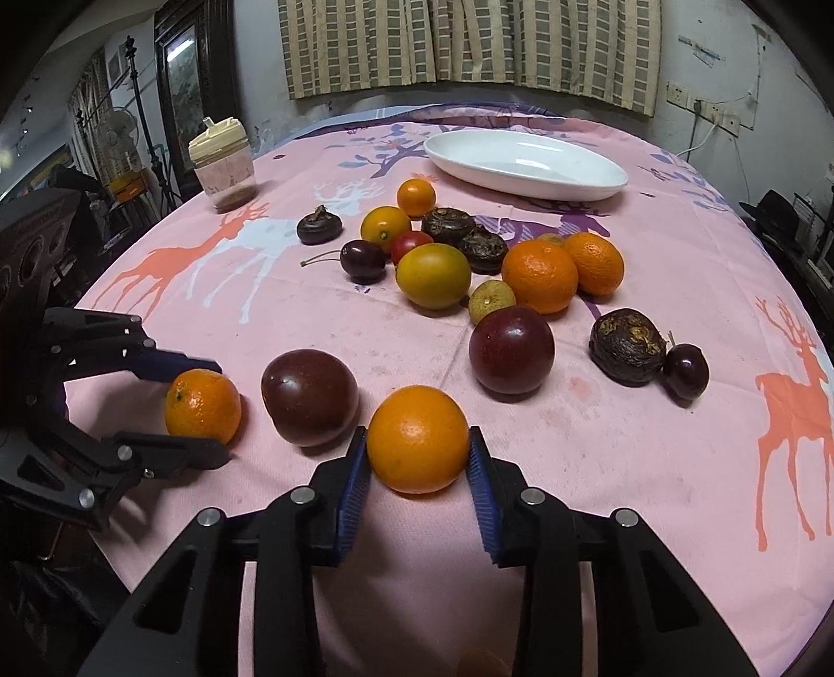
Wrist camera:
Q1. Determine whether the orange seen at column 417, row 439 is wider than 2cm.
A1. Yes.

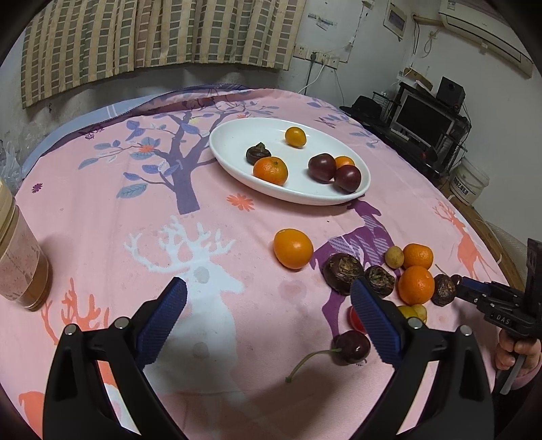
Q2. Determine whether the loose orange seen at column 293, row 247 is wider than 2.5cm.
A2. Yes.

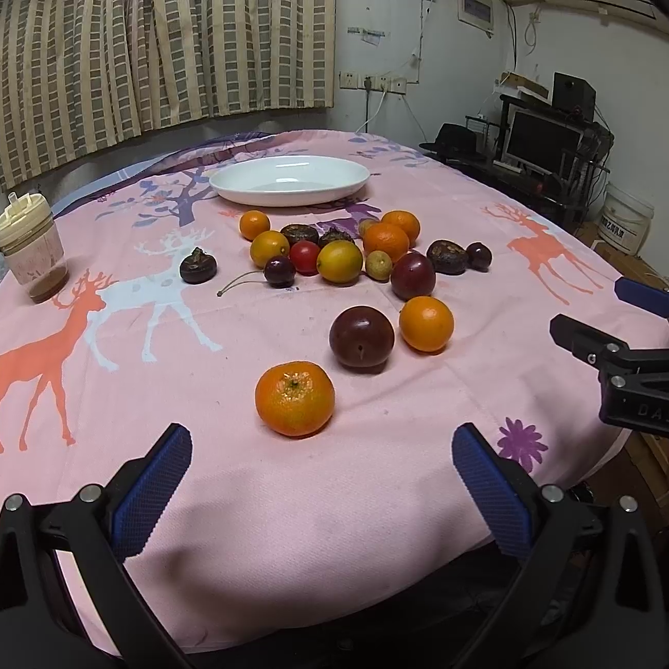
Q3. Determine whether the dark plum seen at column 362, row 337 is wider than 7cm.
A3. No.

